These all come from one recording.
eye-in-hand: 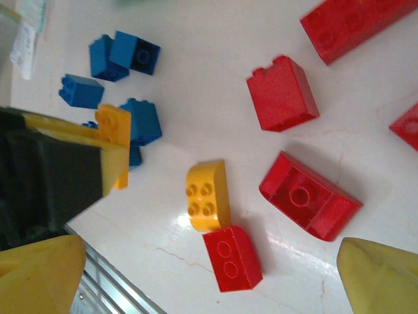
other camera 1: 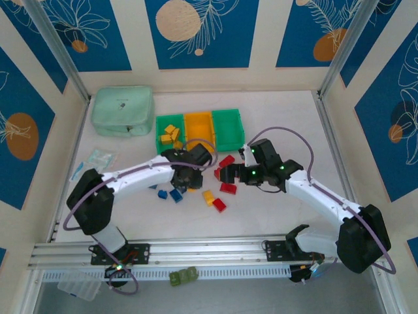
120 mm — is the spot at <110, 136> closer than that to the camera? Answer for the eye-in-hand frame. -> no
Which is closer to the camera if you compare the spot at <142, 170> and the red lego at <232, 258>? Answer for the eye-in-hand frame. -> The red lego at <232, 258> is closest.
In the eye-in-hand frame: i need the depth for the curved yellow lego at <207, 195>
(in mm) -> Depth: 212 mm.
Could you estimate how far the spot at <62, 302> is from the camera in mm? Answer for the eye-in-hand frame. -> It's 83 mm away.
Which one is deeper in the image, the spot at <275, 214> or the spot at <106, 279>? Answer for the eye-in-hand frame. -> Farther: the spot at <106, 279>
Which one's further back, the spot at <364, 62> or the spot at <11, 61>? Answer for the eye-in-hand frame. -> The spot at <11, 61> sits farther back.
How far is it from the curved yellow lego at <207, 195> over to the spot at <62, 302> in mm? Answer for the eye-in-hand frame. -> My estimate is 138 mm.
